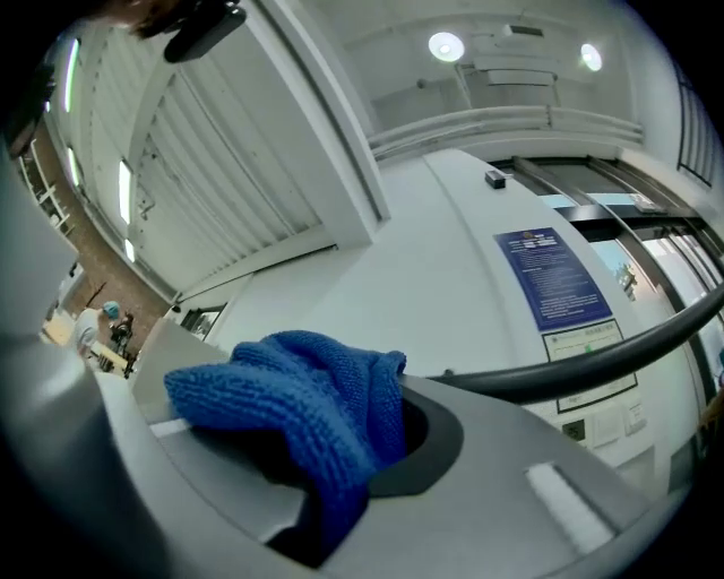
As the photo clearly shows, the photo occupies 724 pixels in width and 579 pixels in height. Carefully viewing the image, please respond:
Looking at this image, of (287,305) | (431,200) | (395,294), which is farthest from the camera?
(431,200)

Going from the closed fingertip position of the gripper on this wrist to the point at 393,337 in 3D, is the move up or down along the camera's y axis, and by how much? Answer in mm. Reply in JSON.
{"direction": "down", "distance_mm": 116}

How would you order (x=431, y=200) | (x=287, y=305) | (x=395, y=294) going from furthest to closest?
(x=431, y=200)
(x=287, y=305)
(x=395, y=294)

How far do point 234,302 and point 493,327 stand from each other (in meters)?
1.802

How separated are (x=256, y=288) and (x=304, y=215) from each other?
0.731m

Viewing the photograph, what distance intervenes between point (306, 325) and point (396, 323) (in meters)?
0.429

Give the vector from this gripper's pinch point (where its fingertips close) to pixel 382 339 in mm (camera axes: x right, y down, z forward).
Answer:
(78, 126, 461)

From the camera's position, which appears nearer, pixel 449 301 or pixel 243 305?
pixel 449 301

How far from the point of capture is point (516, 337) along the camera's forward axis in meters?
0.365

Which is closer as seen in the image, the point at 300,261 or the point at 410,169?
the point at 300,261

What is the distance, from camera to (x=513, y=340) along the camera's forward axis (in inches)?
14.55

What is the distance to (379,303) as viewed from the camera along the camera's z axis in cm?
67.6

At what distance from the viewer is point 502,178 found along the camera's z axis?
2.523ft

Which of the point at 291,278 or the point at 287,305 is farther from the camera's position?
the point at 291,278

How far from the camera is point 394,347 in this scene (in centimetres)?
53.3

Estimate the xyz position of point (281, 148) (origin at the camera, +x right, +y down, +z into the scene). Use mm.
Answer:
(-404, -695, 666)

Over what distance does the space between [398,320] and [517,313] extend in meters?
0.381

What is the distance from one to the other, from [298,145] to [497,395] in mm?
1011

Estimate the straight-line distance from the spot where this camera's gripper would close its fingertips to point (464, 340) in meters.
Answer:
0.474

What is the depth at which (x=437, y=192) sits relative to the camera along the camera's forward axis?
1.110m

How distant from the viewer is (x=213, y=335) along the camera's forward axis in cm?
115.4

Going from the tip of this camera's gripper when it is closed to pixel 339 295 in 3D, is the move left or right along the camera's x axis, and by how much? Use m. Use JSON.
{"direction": "left", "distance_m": 0.098}

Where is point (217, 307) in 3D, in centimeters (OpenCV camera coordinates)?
(-236.5, 31.9, 230.5)

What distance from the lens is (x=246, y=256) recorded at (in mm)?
1693

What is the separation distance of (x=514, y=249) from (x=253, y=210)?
1.735 meters

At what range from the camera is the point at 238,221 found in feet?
4.388

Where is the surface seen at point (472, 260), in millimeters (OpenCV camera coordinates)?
(442, -108, 613)
